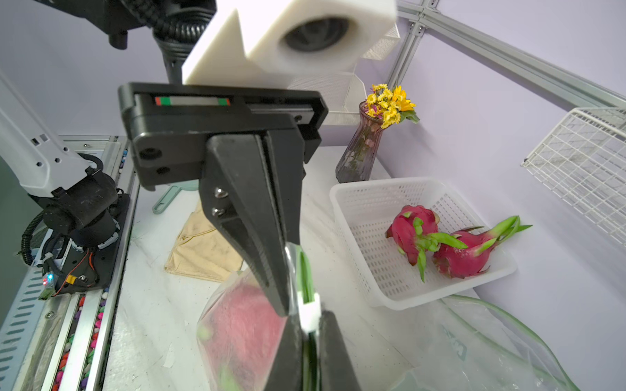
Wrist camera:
The estimated depth of the surface at (377, 123) from the camera is 55.4 cm.
Of the two, the surface at (432, 257) and the surface at (330, 374), the farther is the surface at (432, 257).
Measured in 3D, the distance from the surface at (564, 360) to the surface at (377, 123) is 55.1 cm.
How much farther the surface at (451, 149) is than the surface at (415, 239) from the camera: 12.3 cm.
Compared with the surface at (278, 359), the surface at (564, 360) is farther from the lens by 36.5 cm.
